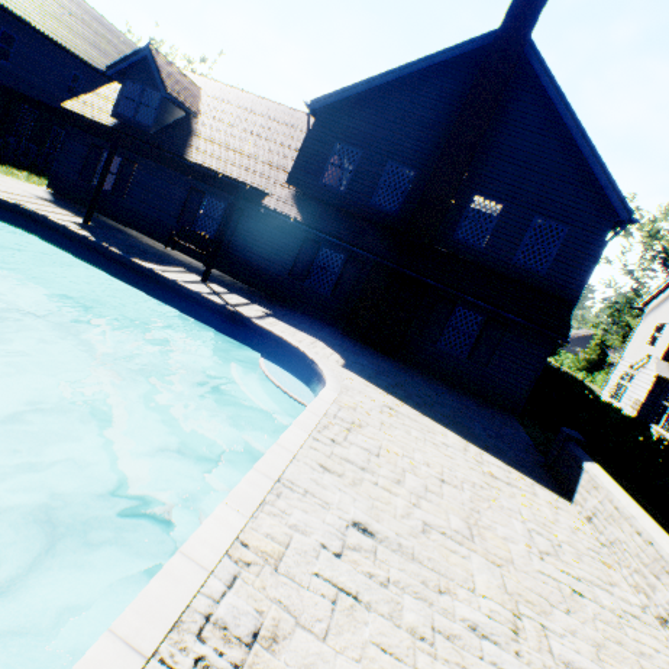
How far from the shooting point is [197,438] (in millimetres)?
8997

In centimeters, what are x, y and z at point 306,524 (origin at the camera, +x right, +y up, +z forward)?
(-31, -188, 485)

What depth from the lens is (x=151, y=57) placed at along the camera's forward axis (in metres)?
16.4

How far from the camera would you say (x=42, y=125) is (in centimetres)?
2478

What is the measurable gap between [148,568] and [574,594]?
547cm

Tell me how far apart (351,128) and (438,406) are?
32.5ft

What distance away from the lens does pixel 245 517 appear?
14.5 feet

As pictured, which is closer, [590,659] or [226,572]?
[226,572]

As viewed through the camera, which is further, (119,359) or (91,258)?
(91,258)

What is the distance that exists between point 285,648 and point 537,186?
15.2 metres

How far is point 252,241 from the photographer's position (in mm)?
16894

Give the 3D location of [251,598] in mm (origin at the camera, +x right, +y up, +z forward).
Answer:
(-644, -1956, 3639)

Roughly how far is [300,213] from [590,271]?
367 inches

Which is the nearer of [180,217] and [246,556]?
[246,556]

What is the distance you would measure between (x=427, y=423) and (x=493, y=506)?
2.84m

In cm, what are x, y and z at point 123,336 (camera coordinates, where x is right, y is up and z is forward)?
(-602, -4, 1270)

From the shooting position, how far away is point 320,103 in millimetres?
15505

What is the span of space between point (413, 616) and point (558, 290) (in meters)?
13.3

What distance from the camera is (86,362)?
1122 centimetres

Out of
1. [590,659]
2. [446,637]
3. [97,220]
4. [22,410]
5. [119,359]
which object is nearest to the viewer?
[446,637]

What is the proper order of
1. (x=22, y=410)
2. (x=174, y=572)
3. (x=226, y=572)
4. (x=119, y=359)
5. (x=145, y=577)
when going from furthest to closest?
1. (x=119, y=359)
2. (x=22, y=410)
3. (x=145, y=577)
4. (x=226, y=572)
5. (x=174, y=572)

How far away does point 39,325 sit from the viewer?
11.9 meters

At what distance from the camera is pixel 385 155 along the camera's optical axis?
1576cm
